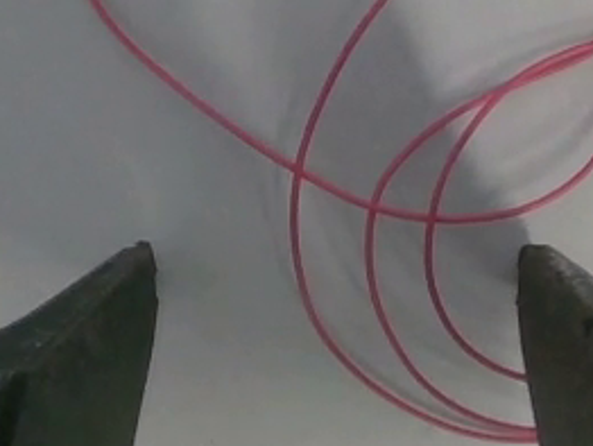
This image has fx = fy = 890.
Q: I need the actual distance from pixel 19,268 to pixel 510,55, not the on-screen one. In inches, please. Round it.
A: approximately 4 inches
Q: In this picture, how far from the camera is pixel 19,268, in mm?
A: approximately 157 millimetres
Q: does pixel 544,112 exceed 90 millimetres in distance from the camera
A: yes
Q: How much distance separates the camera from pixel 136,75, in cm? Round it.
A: approximately 14 centimetres
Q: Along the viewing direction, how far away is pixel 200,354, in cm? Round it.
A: approximately 16 centimetres
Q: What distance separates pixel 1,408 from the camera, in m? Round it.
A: approximately 0.09 metres
